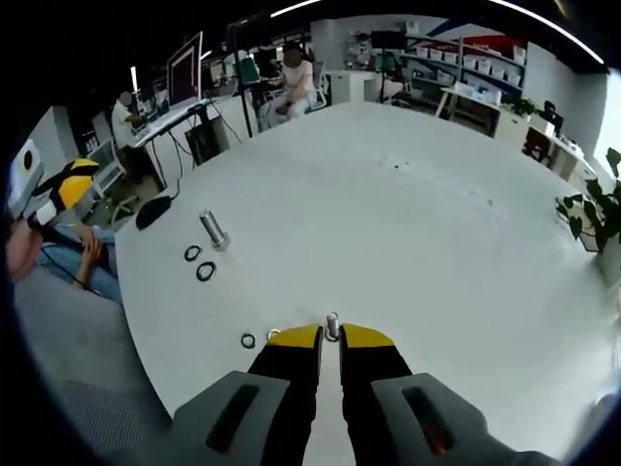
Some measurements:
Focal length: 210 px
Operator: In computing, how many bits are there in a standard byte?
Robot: Eight bits
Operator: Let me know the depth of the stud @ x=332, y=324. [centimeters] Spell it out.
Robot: Sixteen centimetres.
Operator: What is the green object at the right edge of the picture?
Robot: A leafy plant
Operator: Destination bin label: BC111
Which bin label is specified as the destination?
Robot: BC111
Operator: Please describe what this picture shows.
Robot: The picture shows a gripper with yellow fingertips over a white table bearing small metal parts and rings, with people, desks and shelves in an office-like room behind it.
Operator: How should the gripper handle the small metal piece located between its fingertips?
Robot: It should close both fingertips evenly and gently around the sides of the piece so that it does not slip or tip over.
